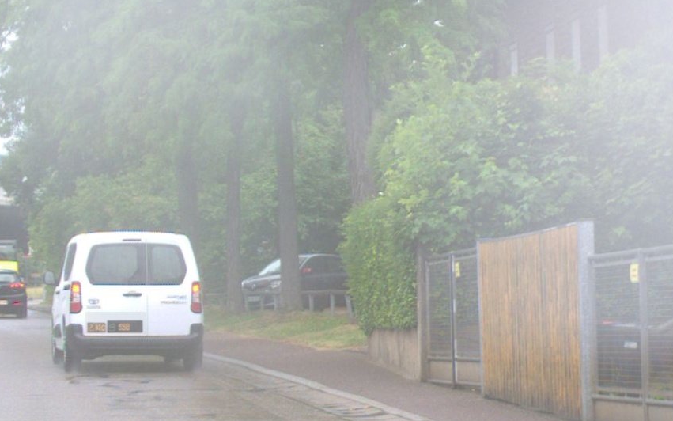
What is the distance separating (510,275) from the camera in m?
26.3

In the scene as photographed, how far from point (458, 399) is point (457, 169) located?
470cm

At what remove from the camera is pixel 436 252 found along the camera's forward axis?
99.8 feet

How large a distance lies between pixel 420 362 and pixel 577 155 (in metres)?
3.33

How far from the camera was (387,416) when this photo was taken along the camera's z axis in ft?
81.0

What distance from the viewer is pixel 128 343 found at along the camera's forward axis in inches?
1344

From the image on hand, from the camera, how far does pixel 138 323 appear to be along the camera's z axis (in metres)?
34.1

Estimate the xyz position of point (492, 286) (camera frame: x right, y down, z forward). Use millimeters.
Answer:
(1596, 771, 27747)

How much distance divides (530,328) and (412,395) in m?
2.32

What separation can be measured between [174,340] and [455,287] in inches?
207

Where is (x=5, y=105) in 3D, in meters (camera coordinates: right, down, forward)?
(-8.66, -2.73, 71.51)

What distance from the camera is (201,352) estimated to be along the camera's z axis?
3482 cm

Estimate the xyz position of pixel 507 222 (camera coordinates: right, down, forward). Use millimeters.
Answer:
(1914, 134, 30352)

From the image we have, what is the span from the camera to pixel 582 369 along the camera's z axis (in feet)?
75.9

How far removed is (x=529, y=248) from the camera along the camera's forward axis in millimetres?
25352

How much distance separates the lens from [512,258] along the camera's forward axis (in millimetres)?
26173
